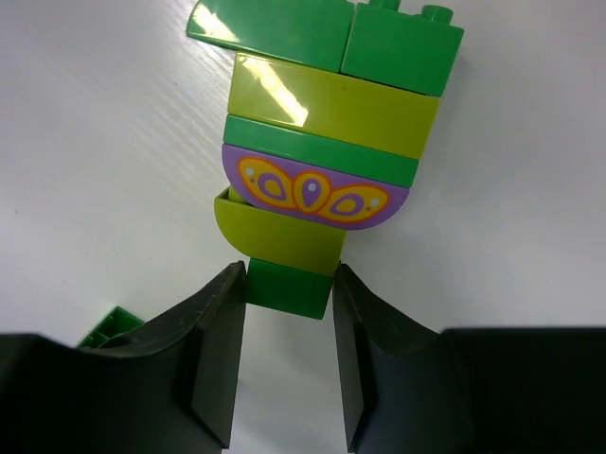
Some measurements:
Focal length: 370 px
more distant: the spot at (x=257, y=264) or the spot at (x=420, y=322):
The spot at (x=420, y=322)
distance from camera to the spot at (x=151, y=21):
13.7 cm
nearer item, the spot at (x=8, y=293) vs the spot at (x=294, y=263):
The spot at (x=294, y=263)
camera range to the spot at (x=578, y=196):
14.7 cm
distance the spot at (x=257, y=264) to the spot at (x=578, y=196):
13.0 cm
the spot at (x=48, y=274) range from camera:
18.0 cm
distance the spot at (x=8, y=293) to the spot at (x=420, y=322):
20.5 cm
